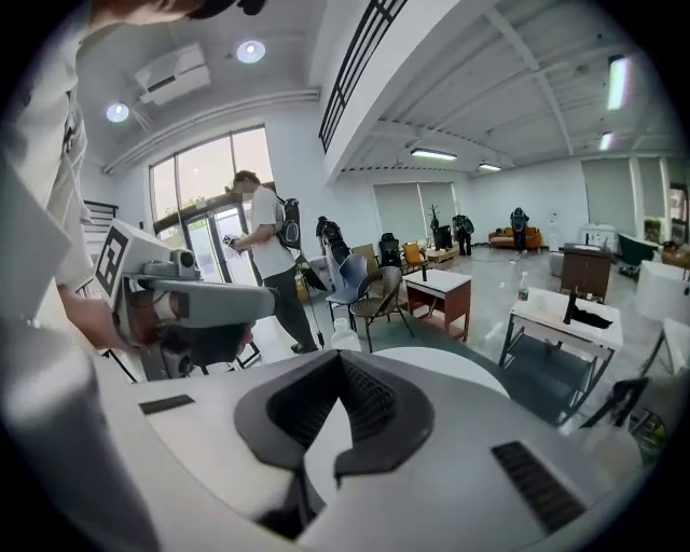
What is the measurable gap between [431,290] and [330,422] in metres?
1.449

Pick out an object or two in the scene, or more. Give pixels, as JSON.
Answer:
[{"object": "person", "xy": [265, 243]}]

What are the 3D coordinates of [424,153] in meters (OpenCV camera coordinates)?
(1.502, -2.171, 2.415)

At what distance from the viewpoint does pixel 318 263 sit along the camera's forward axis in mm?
3531

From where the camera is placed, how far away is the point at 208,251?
3.494 metres

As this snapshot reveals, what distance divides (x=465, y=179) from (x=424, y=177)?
5.226 feet

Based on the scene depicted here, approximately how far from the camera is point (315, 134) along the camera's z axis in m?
3.424

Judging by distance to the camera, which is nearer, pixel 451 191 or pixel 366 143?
pixel 366 143

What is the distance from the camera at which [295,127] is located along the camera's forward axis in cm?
326.4

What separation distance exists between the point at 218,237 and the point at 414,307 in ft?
15.183

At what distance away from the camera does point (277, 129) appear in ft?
10.408

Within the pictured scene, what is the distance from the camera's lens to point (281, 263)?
4.269 feet

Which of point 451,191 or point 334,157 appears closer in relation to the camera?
point 334,157

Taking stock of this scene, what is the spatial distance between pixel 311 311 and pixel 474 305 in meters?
2.688

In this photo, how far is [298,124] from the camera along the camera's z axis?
10.671 ft

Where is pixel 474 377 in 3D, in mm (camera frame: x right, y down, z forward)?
(367, 293, 330)

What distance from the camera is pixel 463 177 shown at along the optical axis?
14.364ft
